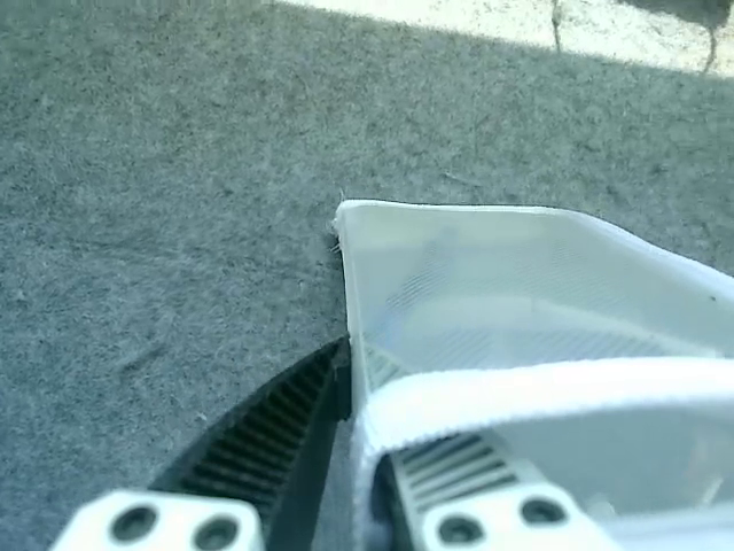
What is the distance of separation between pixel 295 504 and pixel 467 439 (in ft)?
0.108

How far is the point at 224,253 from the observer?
0.952 ft

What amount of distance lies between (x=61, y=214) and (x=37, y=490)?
0.149 m

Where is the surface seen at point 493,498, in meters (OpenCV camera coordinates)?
(0.019, 0.033, 0.076)

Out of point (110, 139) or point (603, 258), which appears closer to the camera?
point (603, 258)

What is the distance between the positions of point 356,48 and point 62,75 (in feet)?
0.561

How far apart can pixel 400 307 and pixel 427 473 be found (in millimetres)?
169

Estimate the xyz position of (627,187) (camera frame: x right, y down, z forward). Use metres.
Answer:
(0.149, -0.050, 0.298)

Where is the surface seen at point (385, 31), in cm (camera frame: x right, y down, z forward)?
(1.2, -14.4, 30.8)

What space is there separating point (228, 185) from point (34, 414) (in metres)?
0.161

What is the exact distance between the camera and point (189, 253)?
0.290 m

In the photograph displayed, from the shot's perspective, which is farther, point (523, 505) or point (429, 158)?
point (429, 158)

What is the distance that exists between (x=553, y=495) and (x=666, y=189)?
10.92 inches

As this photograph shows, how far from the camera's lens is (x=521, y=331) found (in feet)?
0.840

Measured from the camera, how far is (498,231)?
0.276 meters

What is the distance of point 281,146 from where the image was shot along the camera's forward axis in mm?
298

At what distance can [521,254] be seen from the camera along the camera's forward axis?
26.9 cm

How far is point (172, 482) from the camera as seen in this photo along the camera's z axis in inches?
3.33

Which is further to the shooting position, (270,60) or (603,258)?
(270,60)

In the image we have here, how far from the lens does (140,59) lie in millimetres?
303

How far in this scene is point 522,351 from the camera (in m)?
0.251

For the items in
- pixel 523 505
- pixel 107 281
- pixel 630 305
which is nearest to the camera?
pixel 523 505

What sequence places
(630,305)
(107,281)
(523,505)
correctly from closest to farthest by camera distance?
(523,505) < (630,305) < (107,281)
